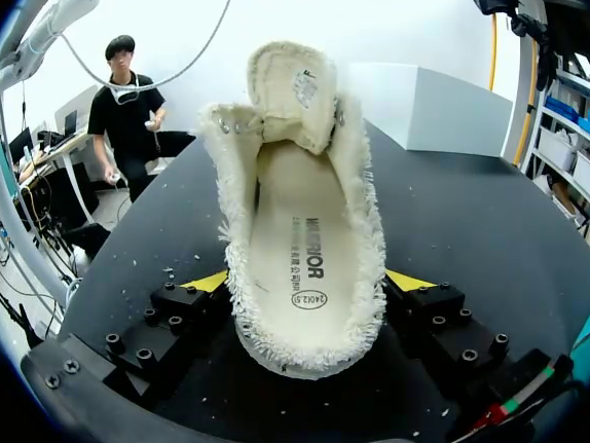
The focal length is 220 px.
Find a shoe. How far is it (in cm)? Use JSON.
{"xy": [302, 233], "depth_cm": 13.1}
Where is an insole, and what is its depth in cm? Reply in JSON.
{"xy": [302, 262], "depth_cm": 11.6}
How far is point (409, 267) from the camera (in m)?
0.140
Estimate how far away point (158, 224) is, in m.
0.167
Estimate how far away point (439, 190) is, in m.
0.227
